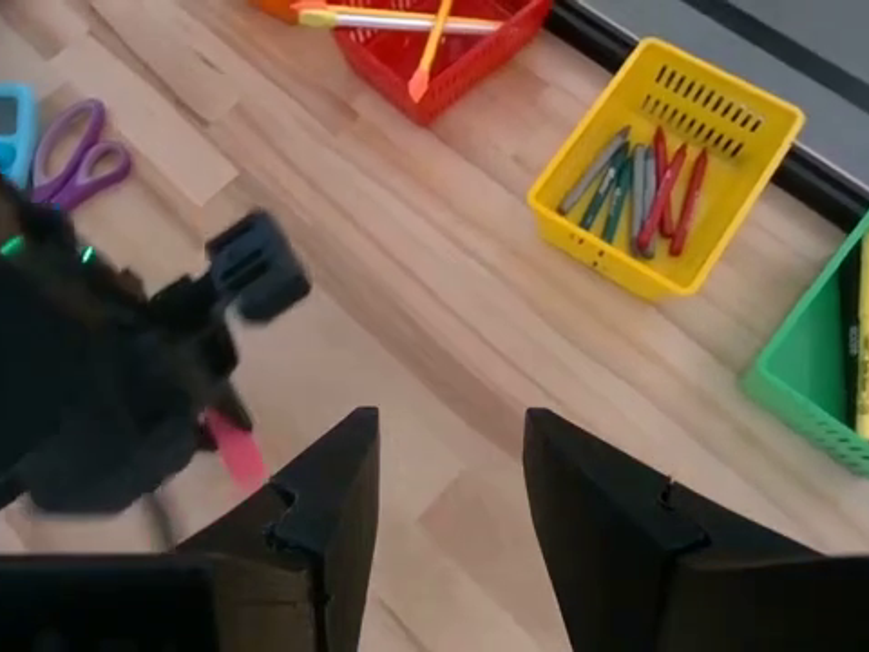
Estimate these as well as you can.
forward end effector travel left to the yellow bin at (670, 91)	0.341 m
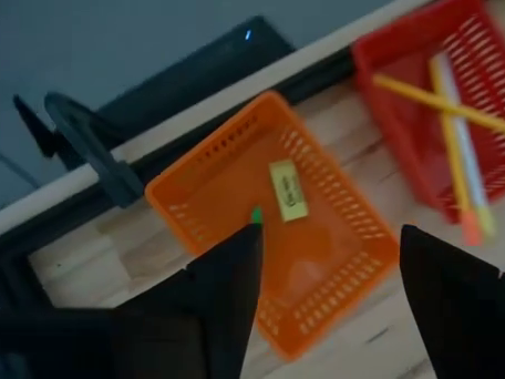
forward end effector travel left to the orange bin at (330, 256)	0.161 m
